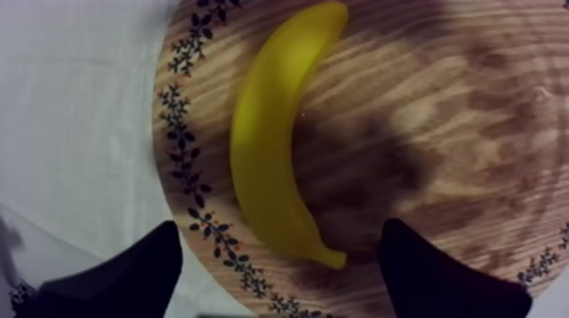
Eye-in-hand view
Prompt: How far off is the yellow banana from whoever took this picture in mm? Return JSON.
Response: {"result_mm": 163}

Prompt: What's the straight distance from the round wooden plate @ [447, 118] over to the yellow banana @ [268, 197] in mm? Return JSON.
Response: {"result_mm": 107}

